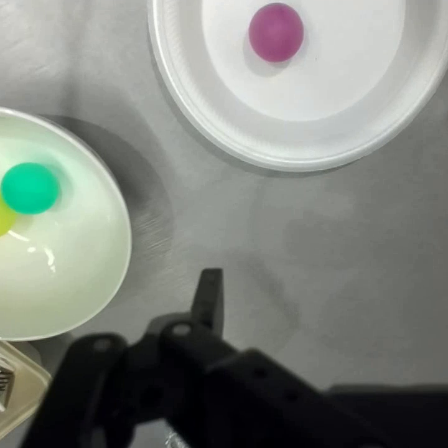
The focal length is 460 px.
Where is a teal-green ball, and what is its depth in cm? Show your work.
Location: (30, 187)
Edge pixels: (30, 162), (30, 214)
Apparent size = 214 - 162 = 52 px
Real size ~ 3.8 cm
Distance from the camera = focal length * real size / apparent size = 460 * 3.8 / 52 = 33.6 cm
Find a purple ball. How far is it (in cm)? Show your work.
Location: (275, 33)
Edge pixels: (248, 33), (303, 33)
Apparent size = 303 - 248 = 55 px
Real size ~ 3.8 cm
Distance from the camera = focal length * real size / apparent size = 460 * 3.8 / 55 = 31.8 cm
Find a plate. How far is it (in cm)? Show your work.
Location: (304, 147)
Edge pixels: (166, 86), (437, 86)
Apparent size = 437 - 166 = 271 px
Real size ~ 20.2 cm
Distance from the camera = focal length * real size / apparent size = 460 * 20.2 / 271 = 34.3 cm
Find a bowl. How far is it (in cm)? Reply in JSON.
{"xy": [5, 299], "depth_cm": 36.8}
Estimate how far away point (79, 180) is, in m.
0.36
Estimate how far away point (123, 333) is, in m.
0.44
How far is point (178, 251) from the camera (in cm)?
41.1
